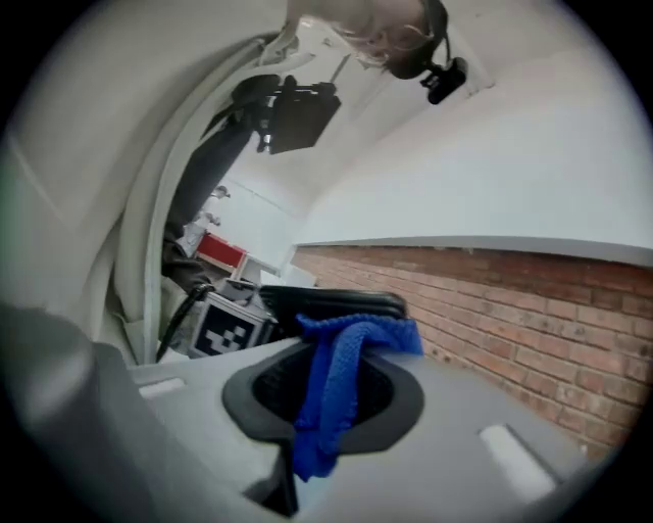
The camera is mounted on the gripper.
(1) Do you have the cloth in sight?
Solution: yes
